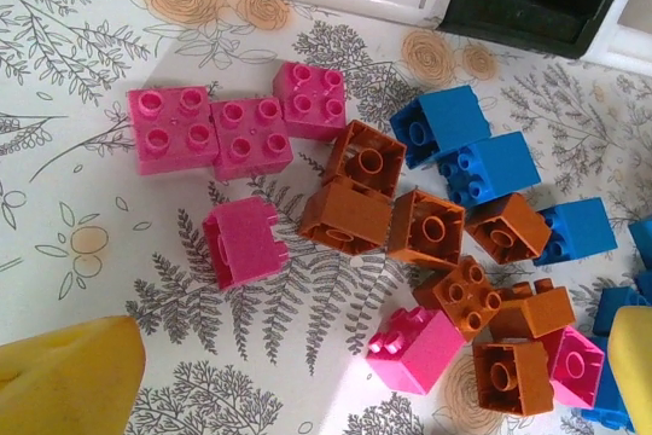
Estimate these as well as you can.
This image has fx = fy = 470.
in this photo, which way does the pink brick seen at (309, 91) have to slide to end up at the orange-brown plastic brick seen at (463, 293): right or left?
right
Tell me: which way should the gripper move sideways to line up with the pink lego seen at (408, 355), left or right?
right
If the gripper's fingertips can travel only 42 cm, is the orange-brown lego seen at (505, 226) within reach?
yes
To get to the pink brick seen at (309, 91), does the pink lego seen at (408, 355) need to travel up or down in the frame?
up
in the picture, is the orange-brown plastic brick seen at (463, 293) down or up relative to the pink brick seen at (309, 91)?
down
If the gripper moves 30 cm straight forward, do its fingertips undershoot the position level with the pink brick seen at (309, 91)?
no
